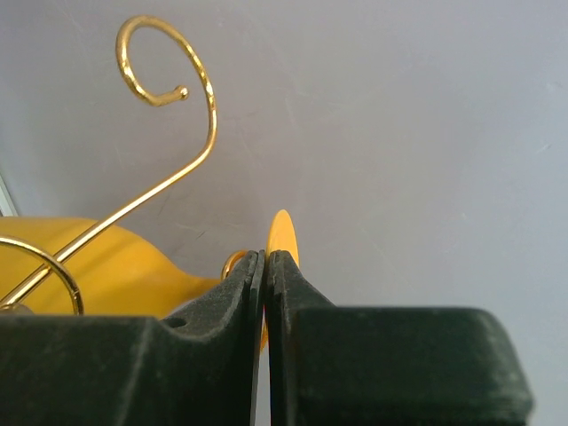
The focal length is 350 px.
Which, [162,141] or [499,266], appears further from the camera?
[162,141]

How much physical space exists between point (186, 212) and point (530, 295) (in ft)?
0.883

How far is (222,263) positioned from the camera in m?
0.317

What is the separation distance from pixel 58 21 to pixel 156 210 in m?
0.182

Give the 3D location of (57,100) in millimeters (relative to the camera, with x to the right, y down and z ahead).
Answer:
(-216, -110, 328)

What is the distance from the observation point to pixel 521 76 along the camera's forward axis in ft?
0.622

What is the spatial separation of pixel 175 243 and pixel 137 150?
9.1cm

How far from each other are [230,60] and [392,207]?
155 millimetres

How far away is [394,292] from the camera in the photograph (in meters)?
0.262

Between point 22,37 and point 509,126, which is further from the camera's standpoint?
point 22,37

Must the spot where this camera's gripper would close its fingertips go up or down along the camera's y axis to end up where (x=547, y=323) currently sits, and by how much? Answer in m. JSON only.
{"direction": "down", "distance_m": 0.055}

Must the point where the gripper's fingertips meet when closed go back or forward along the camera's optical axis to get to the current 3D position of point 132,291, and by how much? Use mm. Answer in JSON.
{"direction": "forward", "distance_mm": 22}

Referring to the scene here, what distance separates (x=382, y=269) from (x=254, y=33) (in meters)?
0.191

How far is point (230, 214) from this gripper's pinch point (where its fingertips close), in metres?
0.151

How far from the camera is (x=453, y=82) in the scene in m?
0.202

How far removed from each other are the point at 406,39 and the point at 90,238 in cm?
19.7

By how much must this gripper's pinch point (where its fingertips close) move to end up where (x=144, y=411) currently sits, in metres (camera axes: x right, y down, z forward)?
(-0.006, 0.003, -0.114)

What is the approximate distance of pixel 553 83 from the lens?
0.610 feet

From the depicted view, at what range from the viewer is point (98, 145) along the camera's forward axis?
1.075 feet

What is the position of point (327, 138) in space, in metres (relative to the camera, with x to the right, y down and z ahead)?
(0.029, -0.054, 0.242)

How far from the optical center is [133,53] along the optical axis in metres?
0.280

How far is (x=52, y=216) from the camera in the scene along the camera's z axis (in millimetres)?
385

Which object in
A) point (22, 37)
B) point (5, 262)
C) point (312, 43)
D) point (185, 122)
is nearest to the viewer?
point (5, 262)

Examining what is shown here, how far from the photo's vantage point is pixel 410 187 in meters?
0.232

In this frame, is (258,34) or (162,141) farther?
(162,141)

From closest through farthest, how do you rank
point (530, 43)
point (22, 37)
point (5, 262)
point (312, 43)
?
point (5, 262) → point (530, 43) → point (312, 43) → point (22, 37)

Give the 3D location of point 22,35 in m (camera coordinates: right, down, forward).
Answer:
(-0.241, -0.166, 0.318)
